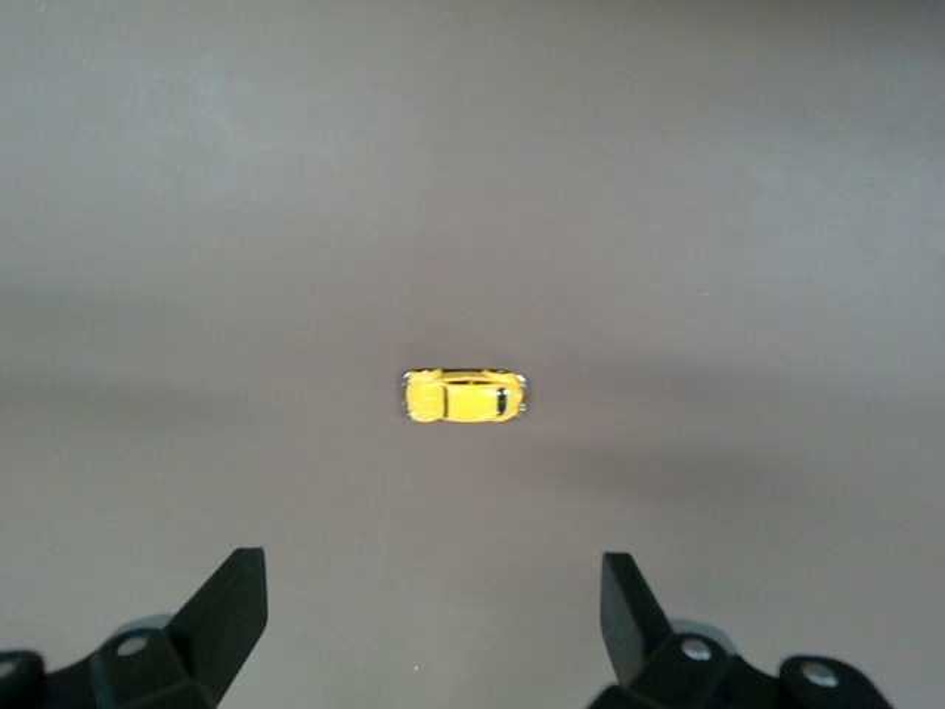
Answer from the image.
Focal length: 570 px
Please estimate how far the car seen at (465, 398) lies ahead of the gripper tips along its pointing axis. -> 13.2 inches
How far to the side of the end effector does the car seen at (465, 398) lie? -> right 0.2 inches
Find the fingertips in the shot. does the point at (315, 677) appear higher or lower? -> lower
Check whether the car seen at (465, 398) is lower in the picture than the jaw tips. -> no
